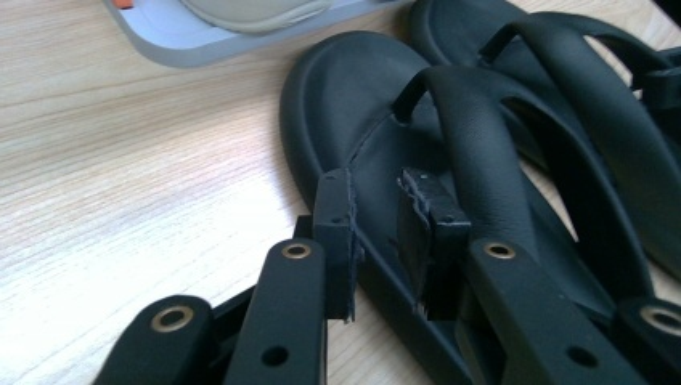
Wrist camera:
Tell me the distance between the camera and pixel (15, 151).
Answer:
13.3 cm.
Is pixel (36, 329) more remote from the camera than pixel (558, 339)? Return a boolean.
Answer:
True
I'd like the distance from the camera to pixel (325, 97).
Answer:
16.9 cm.
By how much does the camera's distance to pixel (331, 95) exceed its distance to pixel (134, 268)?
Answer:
4.1 cm.
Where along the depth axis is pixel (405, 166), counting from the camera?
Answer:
17.2 cm.
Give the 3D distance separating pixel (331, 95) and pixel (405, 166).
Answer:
5.0 cm.
